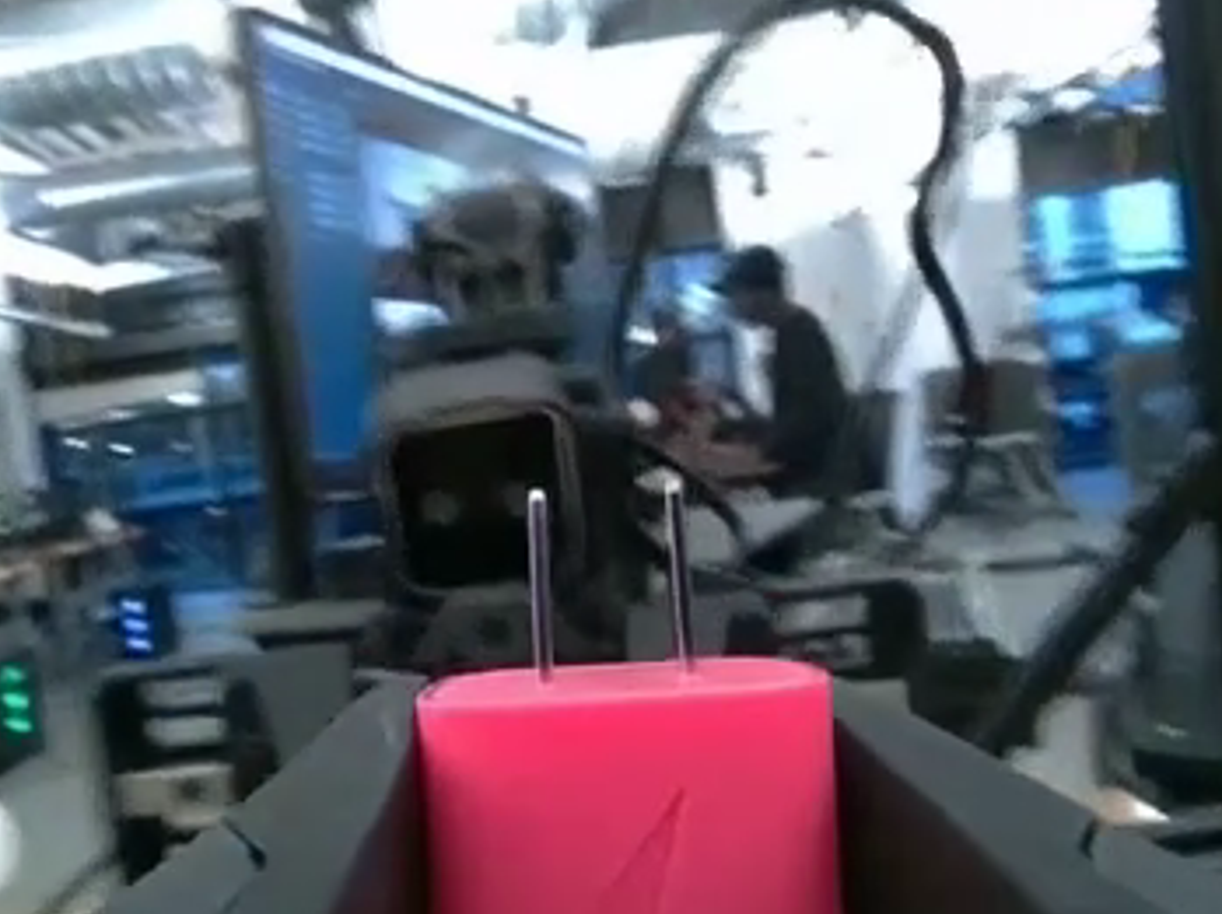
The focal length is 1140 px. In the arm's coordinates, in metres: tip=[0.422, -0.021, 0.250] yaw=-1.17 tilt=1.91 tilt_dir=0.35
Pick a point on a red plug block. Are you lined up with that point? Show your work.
Red plug block: pixel (628, 898)
Going straight down, the gripper lands at: (611, 718)
Offset right in the image ≈ -0.002 m
Offset up in the image ≈ -0.024 m
Image right, in the arm's axes = (cos(yaw), sin(yaw)) = (cos(-1.17), sin(-1.17)) = (0.390, -0.921)
Image up, in the arm's axes = (-sin(yaw), cos(yaw)) = (0.921, 0.390)
Move = offset right × image right + offset up × image up = -0.002 × (0.390, -0.921) + (-0.024) × (0.921, 0.390) = (-0.023, -0.008) m
Goal = tip + move = (0.422, -0.021) + (-0.023, -0.008) = (0.399, -0.029) m
Distance to move = √((-0.023)² + (-0.008)²) = 0.024 m
Lined up (within 0.02 m)? 0.024 ≥ 0.02, so no
